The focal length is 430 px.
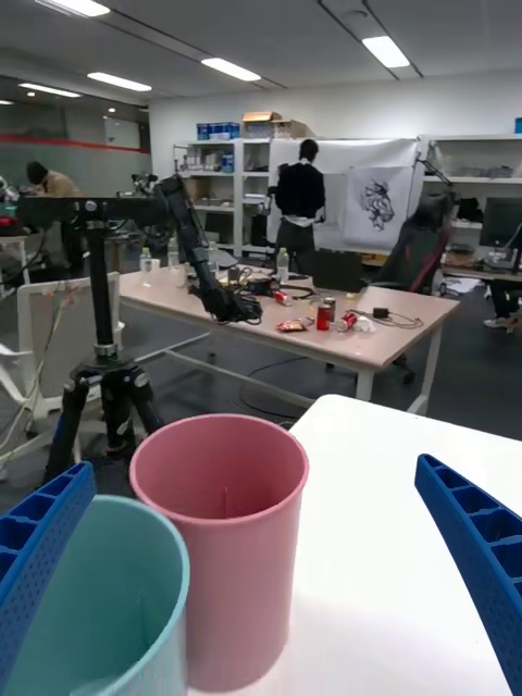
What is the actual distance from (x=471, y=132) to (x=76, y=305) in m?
6.084

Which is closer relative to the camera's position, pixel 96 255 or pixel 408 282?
pixel 96 255

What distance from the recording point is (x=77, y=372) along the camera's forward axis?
812mm

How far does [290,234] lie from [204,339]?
1858 mm

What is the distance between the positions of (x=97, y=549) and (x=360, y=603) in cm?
32.9

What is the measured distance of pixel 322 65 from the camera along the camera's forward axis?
564.8 cm

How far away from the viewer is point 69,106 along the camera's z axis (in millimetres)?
6580

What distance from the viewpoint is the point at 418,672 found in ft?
1.412

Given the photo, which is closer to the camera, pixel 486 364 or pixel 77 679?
pixel 77 679

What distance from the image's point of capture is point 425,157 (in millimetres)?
5437

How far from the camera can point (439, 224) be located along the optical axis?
276.9cm

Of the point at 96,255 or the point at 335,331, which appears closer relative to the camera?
the point at 96,255

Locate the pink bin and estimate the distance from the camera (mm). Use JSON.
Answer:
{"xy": [224, 544], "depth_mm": 333}

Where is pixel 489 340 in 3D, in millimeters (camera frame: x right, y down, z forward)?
(2139, -83, 3925)

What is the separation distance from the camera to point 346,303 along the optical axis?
7.004 ft

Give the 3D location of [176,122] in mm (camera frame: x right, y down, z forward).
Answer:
(-1430, -3965, 7378)

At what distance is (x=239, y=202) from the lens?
23.394 feet

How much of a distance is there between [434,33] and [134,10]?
3.133m

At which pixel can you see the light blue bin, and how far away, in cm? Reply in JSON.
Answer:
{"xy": [88, 610], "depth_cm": 36.3}
